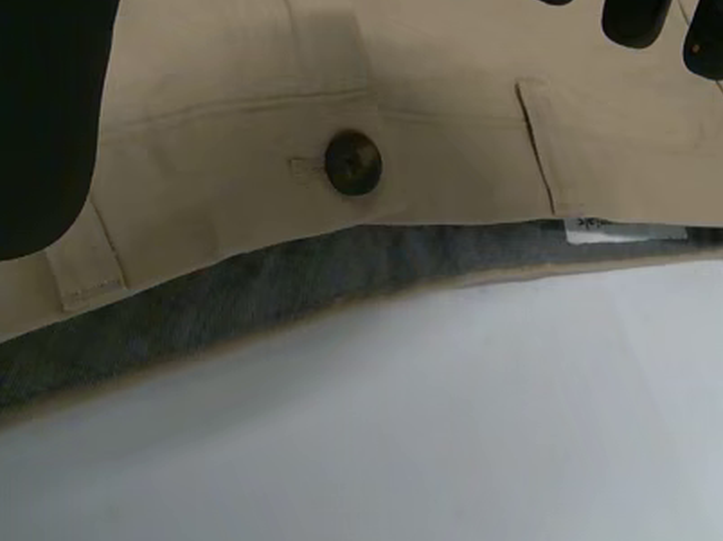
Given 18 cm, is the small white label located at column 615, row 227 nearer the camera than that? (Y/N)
N.
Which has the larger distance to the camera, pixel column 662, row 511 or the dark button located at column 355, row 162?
Pixel column 662, row 511.
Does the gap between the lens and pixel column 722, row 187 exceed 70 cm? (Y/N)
N.
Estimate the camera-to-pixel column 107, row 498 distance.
Approx. 16.4 cm.
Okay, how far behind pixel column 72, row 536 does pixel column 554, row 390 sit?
Approx. 7.3 cm.
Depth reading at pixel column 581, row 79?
Approx. 27.2 cm.
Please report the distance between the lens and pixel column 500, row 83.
Approx. 25.1 cm.
